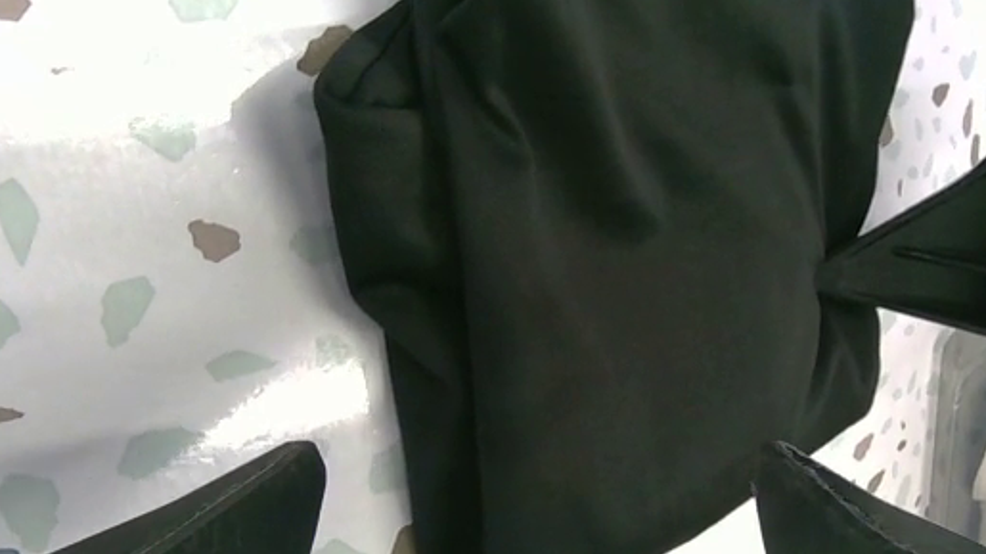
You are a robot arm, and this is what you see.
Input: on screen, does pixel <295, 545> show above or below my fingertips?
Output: In the photo, pixel <295, 545> is below the fingertips.
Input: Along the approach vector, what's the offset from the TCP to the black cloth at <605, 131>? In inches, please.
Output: Still 3.2 in.
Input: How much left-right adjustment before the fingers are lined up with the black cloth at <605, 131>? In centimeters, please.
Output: About 1.6 cm to the right, I think.
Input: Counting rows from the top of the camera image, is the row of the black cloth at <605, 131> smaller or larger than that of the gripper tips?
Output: The row number is smaller for the black cloth at <605, 131>.
